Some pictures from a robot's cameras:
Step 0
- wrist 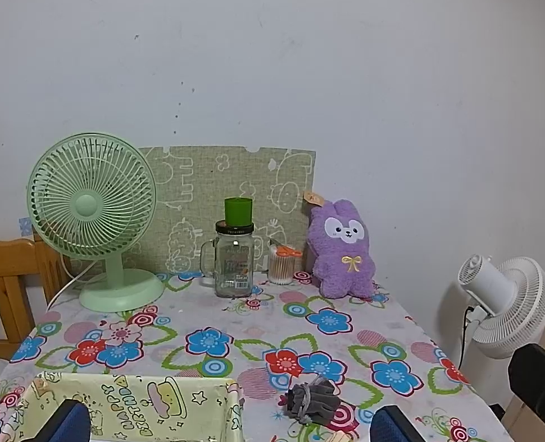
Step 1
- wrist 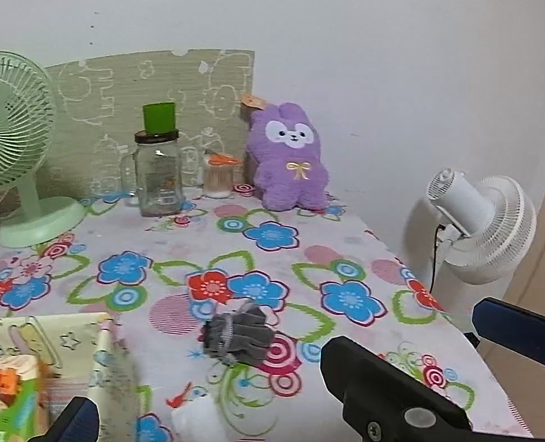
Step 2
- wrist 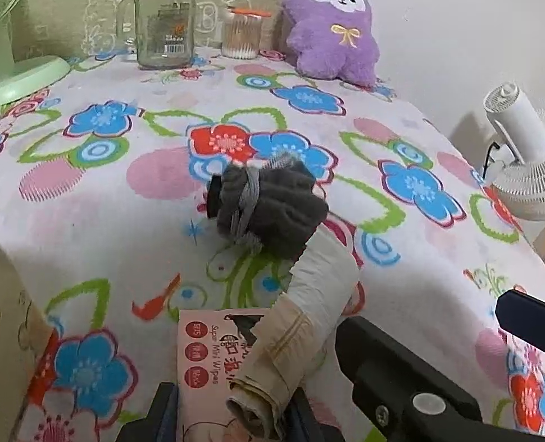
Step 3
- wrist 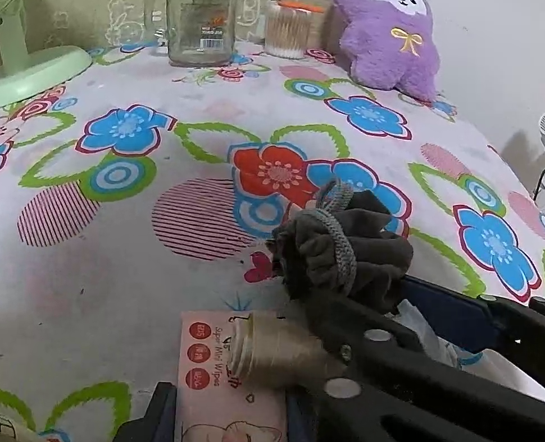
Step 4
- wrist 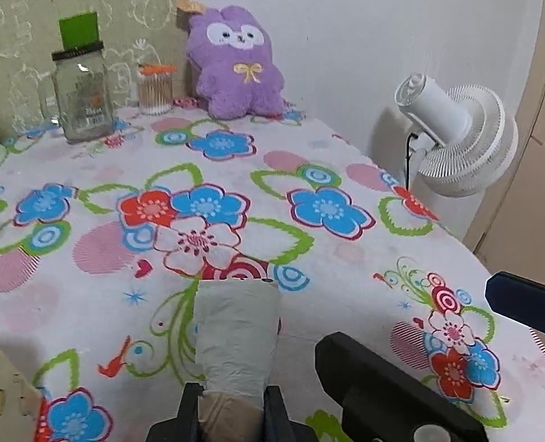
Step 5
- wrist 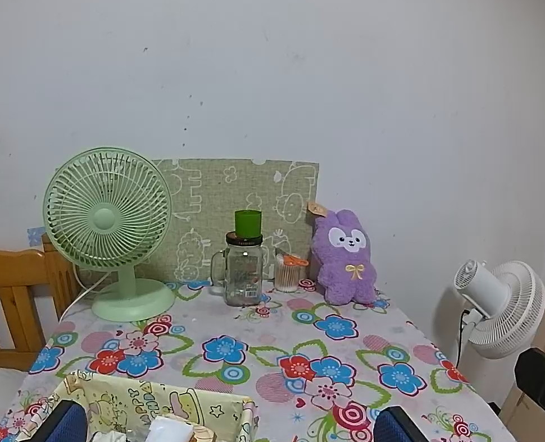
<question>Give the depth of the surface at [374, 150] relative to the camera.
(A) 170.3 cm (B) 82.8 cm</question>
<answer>(B)</answer>
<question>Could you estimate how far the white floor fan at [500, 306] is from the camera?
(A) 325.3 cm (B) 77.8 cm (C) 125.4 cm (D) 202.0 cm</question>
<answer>(B)</answer>
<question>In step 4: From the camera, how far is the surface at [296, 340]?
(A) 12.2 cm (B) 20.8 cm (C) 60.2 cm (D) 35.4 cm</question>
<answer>(B)</answer>
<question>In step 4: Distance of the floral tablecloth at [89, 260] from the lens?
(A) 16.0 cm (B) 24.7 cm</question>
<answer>(B)</answer>
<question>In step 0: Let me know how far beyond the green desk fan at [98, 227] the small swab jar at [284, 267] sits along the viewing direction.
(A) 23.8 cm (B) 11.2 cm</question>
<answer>(A)</answer>
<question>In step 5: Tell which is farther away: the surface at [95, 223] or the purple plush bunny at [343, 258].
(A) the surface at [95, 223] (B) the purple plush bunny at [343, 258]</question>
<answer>(B)</answer>
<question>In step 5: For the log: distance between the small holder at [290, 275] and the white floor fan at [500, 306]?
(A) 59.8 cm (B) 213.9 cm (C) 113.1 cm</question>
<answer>(A)</answer>
